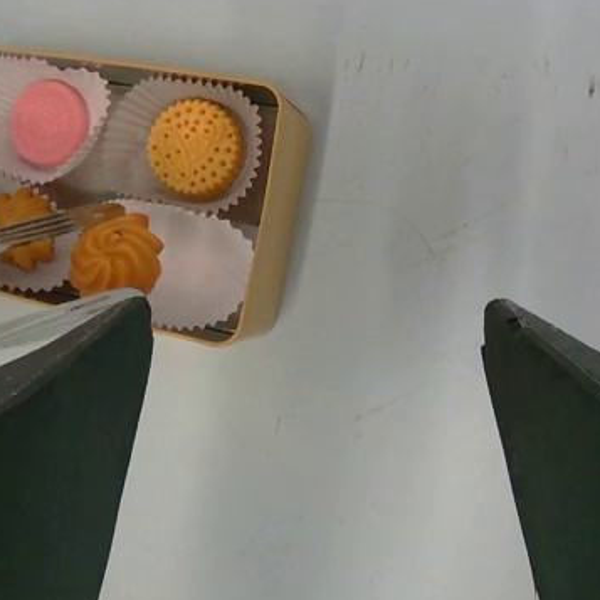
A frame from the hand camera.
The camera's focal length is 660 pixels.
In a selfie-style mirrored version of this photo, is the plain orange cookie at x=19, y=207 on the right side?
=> Yes.
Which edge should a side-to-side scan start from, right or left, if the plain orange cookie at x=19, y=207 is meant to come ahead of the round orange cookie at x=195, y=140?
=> Left.
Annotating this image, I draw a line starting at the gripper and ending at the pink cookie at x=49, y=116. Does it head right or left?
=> Left.
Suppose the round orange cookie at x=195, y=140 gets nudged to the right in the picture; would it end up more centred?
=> Yes.
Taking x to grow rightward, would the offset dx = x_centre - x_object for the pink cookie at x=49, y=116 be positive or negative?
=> Positive.
